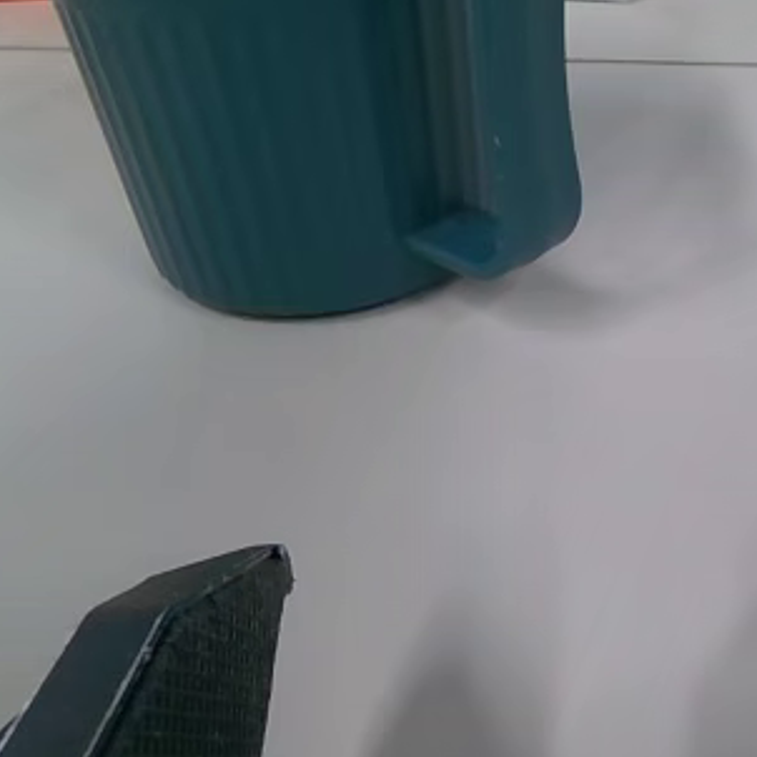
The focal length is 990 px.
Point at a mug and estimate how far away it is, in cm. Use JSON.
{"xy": [334, 111], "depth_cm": 16.6}
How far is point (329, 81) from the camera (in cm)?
16.2
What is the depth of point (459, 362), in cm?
18.4
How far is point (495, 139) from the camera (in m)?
0.16
